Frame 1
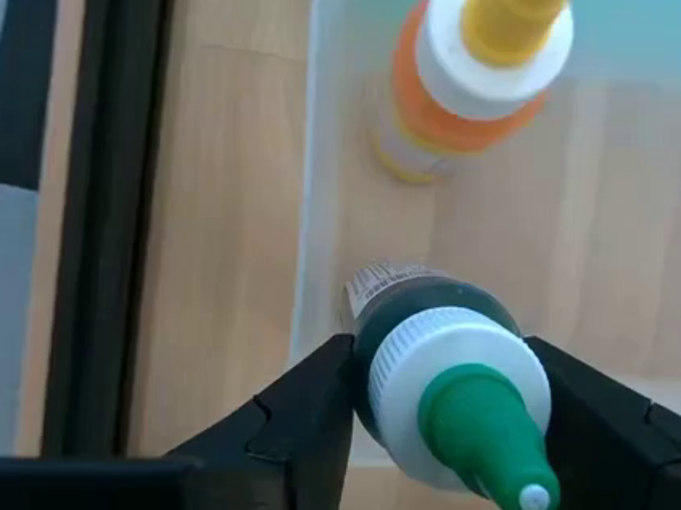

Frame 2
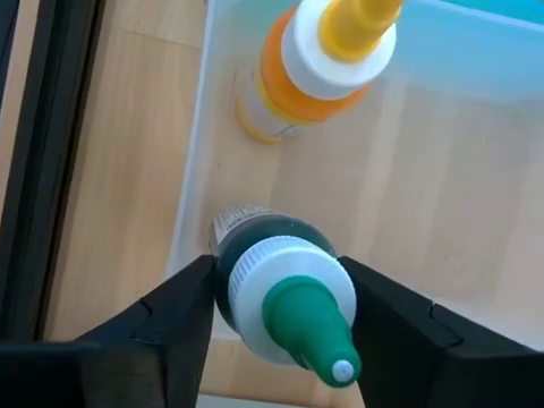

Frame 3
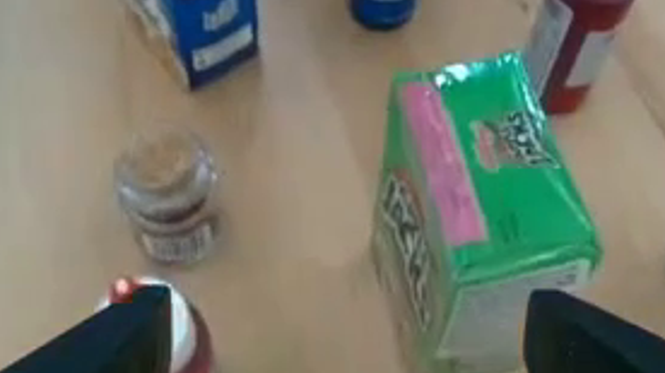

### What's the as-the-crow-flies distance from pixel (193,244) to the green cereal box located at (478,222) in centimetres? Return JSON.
{"answer_cm": 15.0}

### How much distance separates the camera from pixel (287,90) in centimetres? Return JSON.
{"answer_cm": 38.4}

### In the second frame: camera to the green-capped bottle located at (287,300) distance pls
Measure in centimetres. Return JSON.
{"answer_cm": 7.4}

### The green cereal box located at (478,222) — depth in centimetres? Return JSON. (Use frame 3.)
{"answer_cm": 20.7}

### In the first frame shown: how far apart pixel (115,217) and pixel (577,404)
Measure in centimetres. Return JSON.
{"answer_cm": 14.6}

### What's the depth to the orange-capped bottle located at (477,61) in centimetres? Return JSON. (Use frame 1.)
{"answer_cm": 8.9}

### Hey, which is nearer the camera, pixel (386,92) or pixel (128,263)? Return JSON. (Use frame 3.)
{"answer": "pixel (128,263)"}

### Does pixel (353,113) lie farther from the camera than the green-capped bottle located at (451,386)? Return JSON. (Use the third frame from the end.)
{"answer": true}

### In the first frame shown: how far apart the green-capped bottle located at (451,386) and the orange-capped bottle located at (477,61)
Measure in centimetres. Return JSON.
{"answer_cm": 5.5}

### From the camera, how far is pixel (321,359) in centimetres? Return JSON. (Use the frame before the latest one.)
{"answer_cm": 6.3}

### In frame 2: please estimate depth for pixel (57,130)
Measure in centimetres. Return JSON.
{"answer_cm": 15.1}

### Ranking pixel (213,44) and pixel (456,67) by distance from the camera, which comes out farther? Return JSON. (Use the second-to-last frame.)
{"answer": "pixel (456,67)"}

